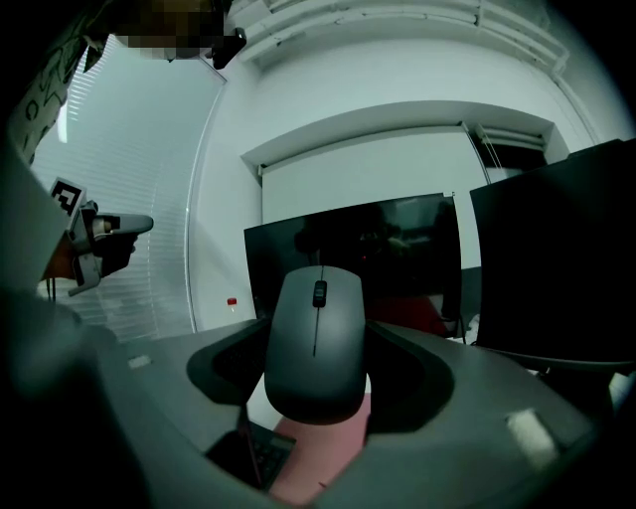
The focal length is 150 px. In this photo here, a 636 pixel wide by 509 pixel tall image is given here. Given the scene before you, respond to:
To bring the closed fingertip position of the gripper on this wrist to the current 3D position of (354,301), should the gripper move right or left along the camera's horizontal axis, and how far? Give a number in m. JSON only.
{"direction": "right", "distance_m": 0.030}

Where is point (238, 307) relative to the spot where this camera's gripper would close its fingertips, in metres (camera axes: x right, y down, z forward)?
(-0.399, 0.242, 0.589)

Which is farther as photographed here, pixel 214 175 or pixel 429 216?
pixel 214 175

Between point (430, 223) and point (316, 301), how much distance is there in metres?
0.335

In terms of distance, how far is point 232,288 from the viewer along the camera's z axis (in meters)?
0.677

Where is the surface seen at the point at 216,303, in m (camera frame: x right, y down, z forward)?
(-0.458, 0.240, 0.581)

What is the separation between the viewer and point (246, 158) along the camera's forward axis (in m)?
0.801

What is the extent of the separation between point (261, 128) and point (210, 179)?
453 mm

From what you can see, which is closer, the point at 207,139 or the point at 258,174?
the point at 207,139

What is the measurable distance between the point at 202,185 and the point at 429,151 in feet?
3.565

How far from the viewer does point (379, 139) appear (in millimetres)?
635

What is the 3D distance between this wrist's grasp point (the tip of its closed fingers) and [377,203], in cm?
31.0

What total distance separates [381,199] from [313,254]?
0.454m

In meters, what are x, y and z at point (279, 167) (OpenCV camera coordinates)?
(-0.233, -0.510, 0.838)

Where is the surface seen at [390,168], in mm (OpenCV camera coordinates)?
(341, -388, 618)

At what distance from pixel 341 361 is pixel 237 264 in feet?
2.602

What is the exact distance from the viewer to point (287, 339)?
0.240ft

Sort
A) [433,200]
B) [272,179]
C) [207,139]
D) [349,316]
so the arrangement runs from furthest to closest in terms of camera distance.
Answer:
[272,179] > [207,139] > [433,200] > [349,316]

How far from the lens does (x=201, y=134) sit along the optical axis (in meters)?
0.539

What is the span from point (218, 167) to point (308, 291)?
2.873 ft

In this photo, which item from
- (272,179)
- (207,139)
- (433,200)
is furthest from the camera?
(272,179)

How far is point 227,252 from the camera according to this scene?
2.229ft

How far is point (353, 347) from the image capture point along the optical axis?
0.234 feet

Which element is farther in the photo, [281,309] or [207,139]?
[207,139]

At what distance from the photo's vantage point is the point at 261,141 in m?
0.714

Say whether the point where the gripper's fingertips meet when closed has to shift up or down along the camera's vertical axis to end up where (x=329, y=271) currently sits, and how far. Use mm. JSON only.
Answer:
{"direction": "up", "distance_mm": 39}

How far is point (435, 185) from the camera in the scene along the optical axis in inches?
21.40
